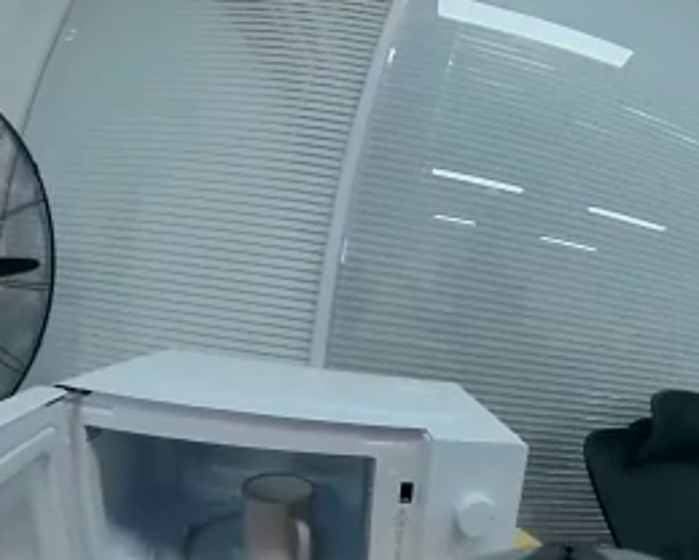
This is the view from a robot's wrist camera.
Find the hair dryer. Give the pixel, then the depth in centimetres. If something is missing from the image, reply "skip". skip
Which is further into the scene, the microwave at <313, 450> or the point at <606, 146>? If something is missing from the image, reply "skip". The point at <606, 146>.
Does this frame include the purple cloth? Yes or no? No.
